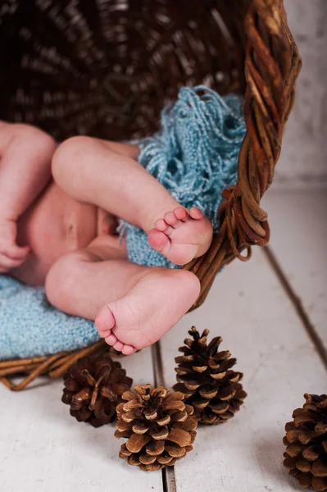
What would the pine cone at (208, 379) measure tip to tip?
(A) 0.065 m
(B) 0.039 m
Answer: A
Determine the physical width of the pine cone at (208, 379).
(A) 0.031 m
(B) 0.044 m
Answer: B
